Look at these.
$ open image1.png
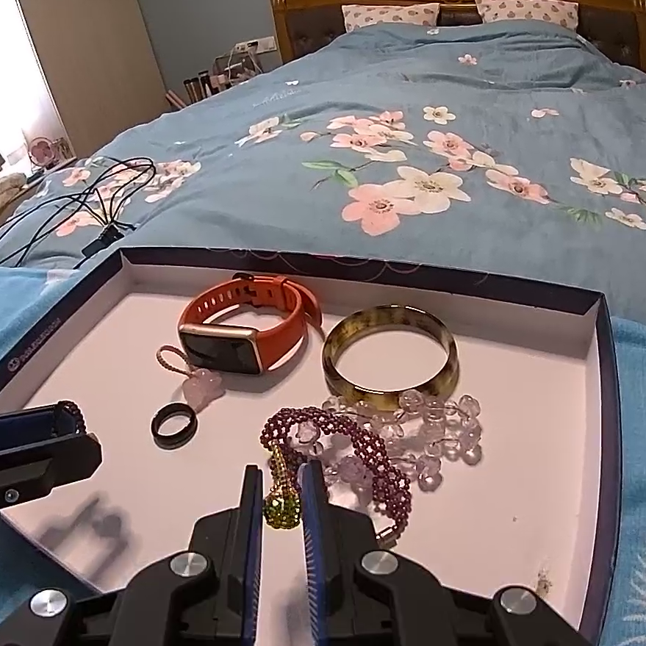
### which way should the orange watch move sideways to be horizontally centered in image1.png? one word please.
right

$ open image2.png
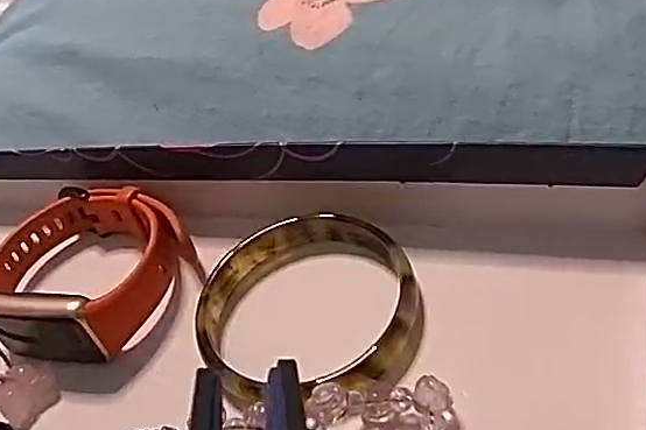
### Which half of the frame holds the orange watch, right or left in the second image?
left

